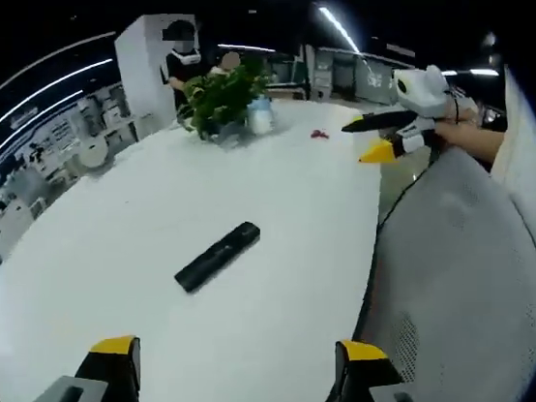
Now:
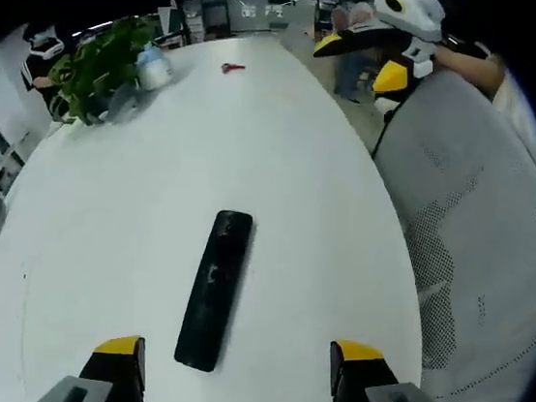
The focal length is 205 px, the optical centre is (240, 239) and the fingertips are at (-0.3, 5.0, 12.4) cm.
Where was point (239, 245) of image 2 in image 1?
[244, 242]
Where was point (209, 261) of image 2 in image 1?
[225, 242]
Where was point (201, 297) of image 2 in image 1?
[208, 256]
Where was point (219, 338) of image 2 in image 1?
[202, 279]
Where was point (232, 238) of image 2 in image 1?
[244, 237]
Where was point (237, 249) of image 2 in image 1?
[242, 243]
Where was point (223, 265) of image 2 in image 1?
[234, 247]
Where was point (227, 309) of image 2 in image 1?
[214, 270]
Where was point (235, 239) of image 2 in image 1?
[245, 238]
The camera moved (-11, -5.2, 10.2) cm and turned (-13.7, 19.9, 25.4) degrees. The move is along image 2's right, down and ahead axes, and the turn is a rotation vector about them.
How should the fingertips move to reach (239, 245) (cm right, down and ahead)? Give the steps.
In image 1: (244, 242)
Lens distortion: small
With the camera's turn undone = (244, 242) rotated by (13.7, -19.9, -25.4) degrees = (161, 207)
Parallax in x = 161 - 239 = -78 px
Pixels from centre = 161 - 240 = -79 px
Depth = (focal length * move right - pixels from centre * move ahead) / parallax = (205 * (-11) - (-79) * 10.2) / (-78) = (-2255 - (-805.8)) / (-78) = -1449.2 / (-78) = 18.6 cm
Right of the camera = (x - centre x) * depth / focal length = (239 - 240) * 18.6 / 205 = -0.1 cm
Down from the camera = (y - centre y) * depth / focal length = (245 - 239) * 18.6 / 205 = 0.5 cm
From the fingertips = (right, down, depth) - fingertips = (-0.1, 0.5, 18.6) - (-0.3, 5.0, 12.4) = (0.2, -4.5, 6.2) cm
Between the fingers? no
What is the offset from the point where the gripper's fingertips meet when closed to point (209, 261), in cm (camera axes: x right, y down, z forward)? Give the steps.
In image 1: (225, 242)
Lens distortion: small
With the camera's turn undone = (225, 242) rotated by (13.7, -19.9, -25.4) degrees = (141, 215)
Parallax in x = 141 - 209 = -68 px
Pixels from centre = 141 - 240 = -99 px
Depth = (focal length * move right - pixels from centre * move ahead) / parallax = (205 * (-11) - (-99) * 10.2) / (-68) = (-2255 - (-1009.8)) / (-68) = -1245.2 / (-68) = 18.3 cm
Right of the camera = (x - centre x) * depth / focal length = (209 - 240) * 18.3 / 205 = -2.8 cm
Down from the camera = (y - centre y) * depth / focal length = (261 - 239) * 18.3 / 205 = 2.0 cm
From the fingertips = (right, down, depth) - fingertips = (-2.8, 2.0, 18.3) - (-0.3, 5.0, 12.4) = (-2.5, -3.0, 5.9) cm
Between the fingers? no
